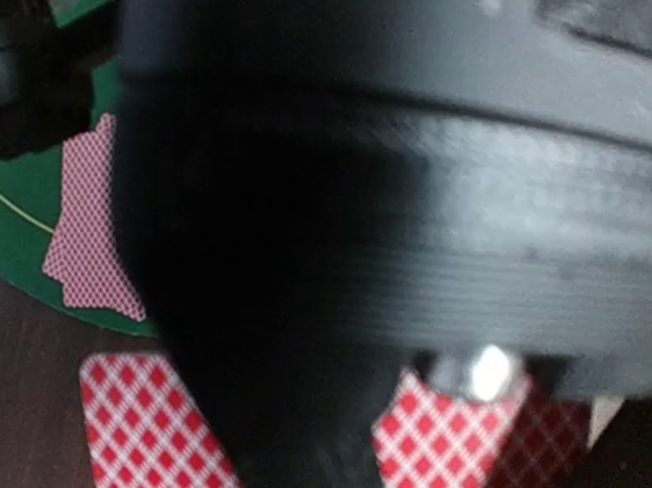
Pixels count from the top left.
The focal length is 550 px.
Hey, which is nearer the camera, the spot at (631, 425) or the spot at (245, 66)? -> the spot at (245, 66)
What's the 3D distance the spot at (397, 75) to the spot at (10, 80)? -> 5.8 cm
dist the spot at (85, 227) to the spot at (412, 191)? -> 26.5 cm
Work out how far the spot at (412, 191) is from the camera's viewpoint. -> 2.4 cm
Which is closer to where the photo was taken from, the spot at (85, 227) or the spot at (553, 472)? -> the spot at (553, 472)
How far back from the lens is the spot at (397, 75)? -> 2.4 cm
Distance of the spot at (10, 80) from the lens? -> 6.0 cm
